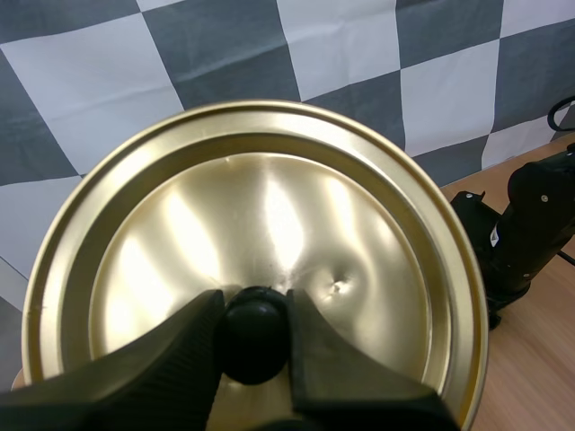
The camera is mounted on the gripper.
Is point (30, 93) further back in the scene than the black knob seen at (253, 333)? yes
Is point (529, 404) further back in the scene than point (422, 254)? yes
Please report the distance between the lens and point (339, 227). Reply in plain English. Along the camera's viewing axis, point (339, 227) is 150 mm out.
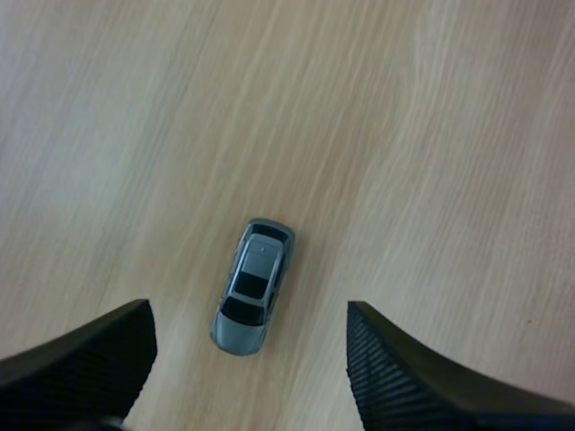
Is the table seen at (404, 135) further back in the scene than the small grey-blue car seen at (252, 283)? yes
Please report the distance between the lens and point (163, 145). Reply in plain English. Along the camera's viewing axis, point (163, 145) is 181 mm out.
